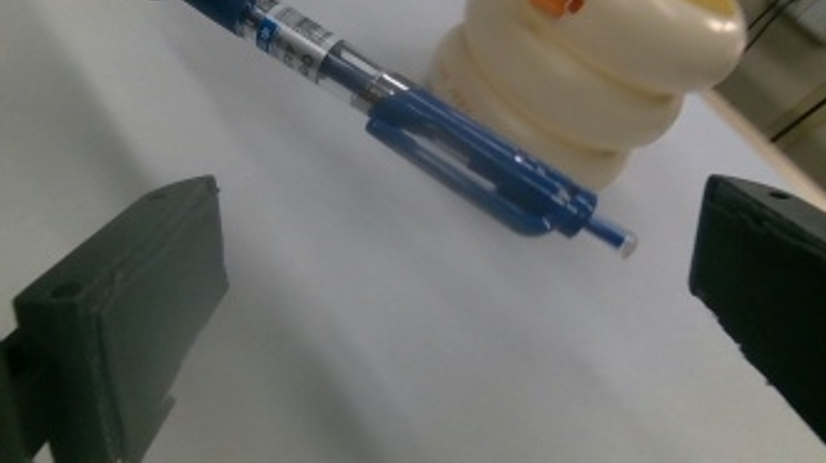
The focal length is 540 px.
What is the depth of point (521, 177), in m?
0.108
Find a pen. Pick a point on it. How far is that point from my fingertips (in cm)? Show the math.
Where the fingertips would meet: pixel (452, 195), depth: about 11.2 cm
Pen: pixel (486, 170), depth: about 10.8 cm
Forward = object depth - fingertip depth = 10.8 - 11.2 = -0.4 cm
Right of the fingertips: about 0.7 cm
Down from the fingertips: about -0.5 cm
Total distance = sqrt(forward^2 + right^2 + down^2) = sqrt((-0.4)^2 + 0.7^2 + (-0.5)^2) = 0.9 cm
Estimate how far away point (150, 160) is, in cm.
16.7
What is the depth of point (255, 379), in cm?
13.9
